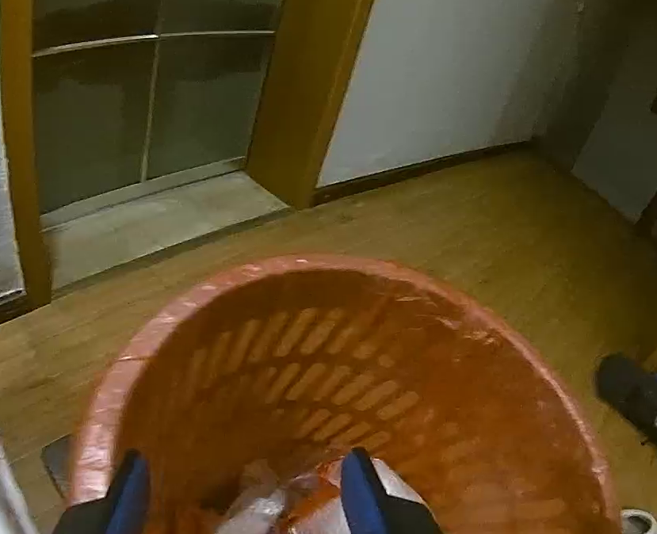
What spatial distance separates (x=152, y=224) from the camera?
1443 mm

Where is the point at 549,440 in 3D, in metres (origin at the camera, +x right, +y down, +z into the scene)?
(0.141, 0.100, 0.267)

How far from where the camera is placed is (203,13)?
4.169ft

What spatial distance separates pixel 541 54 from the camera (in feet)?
8.727

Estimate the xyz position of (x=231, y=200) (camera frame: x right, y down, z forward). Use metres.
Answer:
(-0.330, -0.237, 1.671)

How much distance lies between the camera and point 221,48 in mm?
1405

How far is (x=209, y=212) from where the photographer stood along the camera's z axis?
1573 millimetres

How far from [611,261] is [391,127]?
170.3cm

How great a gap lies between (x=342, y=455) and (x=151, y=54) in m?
1.257

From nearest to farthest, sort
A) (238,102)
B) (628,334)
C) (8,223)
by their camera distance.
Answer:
1. (8,223)
2. (238,102)
3. (628,334)

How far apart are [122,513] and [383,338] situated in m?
0.250

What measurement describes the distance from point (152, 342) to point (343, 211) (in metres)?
1.685

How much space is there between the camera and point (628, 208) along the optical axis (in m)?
3.725

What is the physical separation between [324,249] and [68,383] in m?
0.928

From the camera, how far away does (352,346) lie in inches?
12.71

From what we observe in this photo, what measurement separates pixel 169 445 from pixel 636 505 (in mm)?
1579

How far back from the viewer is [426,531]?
0.268 ft

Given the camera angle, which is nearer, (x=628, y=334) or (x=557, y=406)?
(x=557, y=406)

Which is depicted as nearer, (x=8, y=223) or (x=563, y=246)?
(x=8, y=223)

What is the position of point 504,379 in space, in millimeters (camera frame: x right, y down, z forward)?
(114, 67, 293)

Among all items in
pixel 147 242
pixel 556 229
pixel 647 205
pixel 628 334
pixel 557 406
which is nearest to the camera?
pixel 557 406

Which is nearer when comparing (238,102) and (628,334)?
(238,102)

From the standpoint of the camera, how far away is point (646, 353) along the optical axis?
1.964 metres
